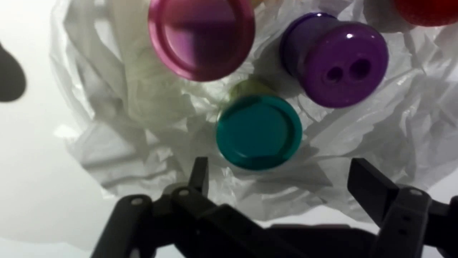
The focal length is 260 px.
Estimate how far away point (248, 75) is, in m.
0.190
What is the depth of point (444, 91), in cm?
19.3
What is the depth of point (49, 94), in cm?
19.8
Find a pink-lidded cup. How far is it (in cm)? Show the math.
Pixel: (201, 39)
Edges: (151, 40), (253, 40)
Span in pixels = 253 - 151 = 102 px
True span ~ 4.9 cm
Depth = focal length * true span / span in pixels = 260 * 4.9 / 102 = 12.5 cm
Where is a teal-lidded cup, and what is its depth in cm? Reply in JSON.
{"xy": [259, 133], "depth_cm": 16.5}
